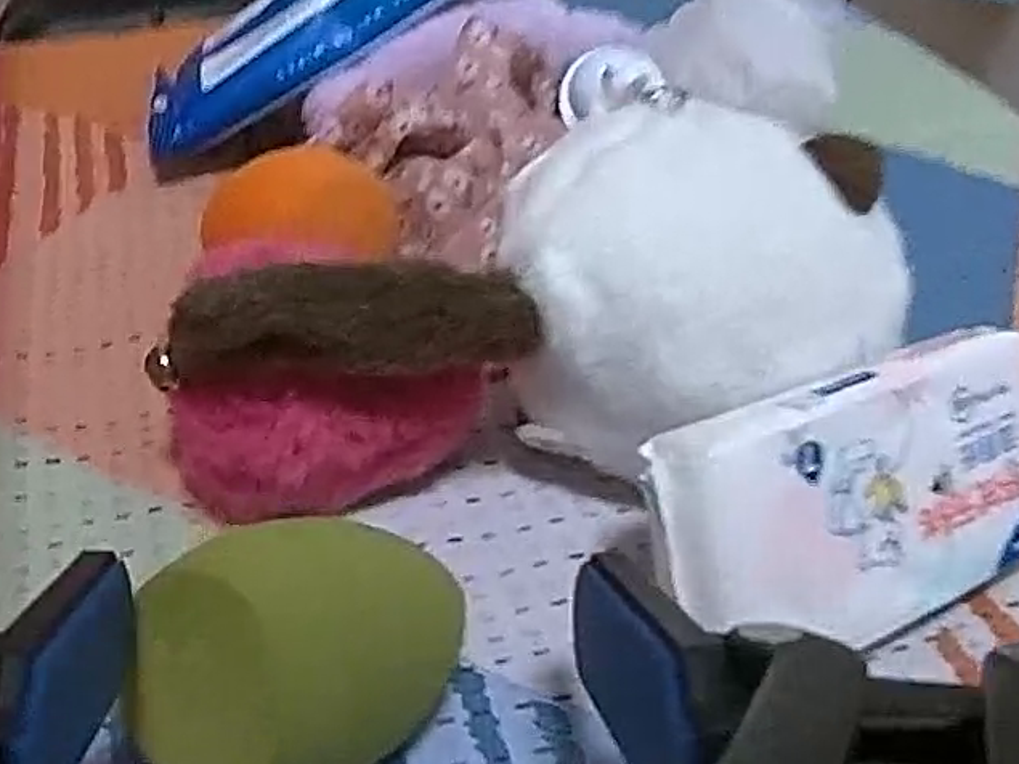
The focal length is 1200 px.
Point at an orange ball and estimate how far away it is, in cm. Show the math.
Location: (299, 204)
Opposite edges: (205, 203), (394, 200)
Size in the image = √((394 - 205)² + (203 - 200)²) = 189 px
True size ≈ 4.4 cm
Distance from the camera = focal length · true size / size in the image = 1200 · 4.4 / 189 = 27.9 cm
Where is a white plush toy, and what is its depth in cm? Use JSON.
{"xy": [698, 286], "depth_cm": 19.7}
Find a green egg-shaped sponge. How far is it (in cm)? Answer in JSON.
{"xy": [289, 665], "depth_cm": 15.2}
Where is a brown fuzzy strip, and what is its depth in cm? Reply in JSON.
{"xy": [355, 316], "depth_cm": 19.7}
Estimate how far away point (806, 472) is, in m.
0.177
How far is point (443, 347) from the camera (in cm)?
20.0
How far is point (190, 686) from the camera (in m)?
0.160
